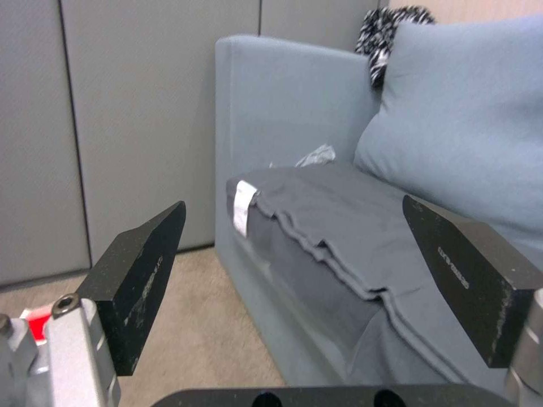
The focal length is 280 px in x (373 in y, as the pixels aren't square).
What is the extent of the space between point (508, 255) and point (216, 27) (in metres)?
0.870

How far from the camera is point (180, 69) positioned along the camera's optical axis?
2.622ft

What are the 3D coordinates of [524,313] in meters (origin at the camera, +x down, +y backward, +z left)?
(0.023, -0.075, -0.070)

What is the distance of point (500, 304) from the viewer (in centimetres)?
7.8

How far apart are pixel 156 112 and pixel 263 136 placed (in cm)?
31.5

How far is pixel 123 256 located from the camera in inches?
3.57

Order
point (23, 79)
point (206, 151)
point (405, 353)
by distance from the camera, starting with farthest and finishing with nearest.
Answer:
point (206, 151)
point (23, 79)
point (405, 353)

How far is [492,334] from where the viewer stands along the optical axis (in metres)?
0.082

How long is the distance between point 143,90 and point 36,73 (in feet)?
0.771

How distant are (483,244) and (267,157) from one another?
0.745 meters

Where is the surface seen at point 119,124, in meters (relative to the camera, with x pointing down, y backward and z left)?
(-0.170, -0.764, 0.424)

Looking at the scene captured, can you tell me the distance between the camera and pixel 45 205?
0.734 metres

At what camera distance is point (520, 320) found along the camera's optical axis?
0.251 feet

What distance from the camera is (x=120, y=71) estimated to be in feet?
2.406

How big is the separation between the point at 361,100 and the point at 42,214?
983 millimetres

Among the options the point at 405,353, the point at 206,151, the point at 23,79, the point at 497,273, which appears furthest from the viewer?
the point at 206,151

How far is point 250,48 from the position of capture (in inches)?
29.05

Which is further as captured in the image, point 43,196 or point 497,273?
point 43,196

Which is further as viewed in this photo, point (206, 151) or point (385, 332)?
point (206, 151)

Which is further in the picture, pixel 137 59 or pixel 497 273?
pixel 137 59

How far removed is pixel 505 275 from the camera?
0.078 metres

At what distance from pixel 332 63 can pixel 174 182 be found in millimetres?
572

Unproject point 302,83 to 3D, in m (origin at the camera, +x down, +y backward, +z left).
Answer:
(-0.273, -0.819, -0.095)
